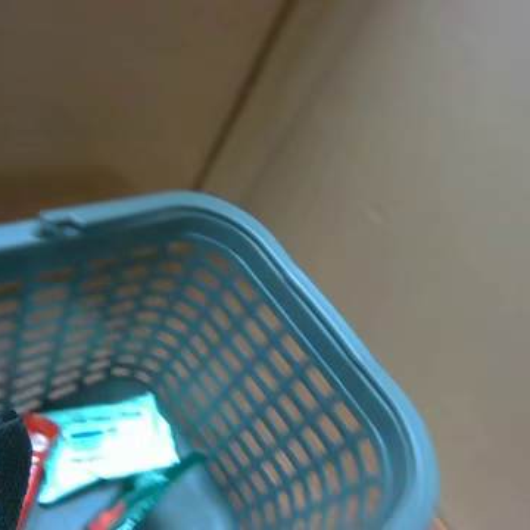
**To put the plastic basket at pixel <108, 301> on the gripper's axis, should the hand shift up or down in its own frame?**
down

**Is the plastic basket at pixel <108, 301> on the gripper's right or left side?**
left

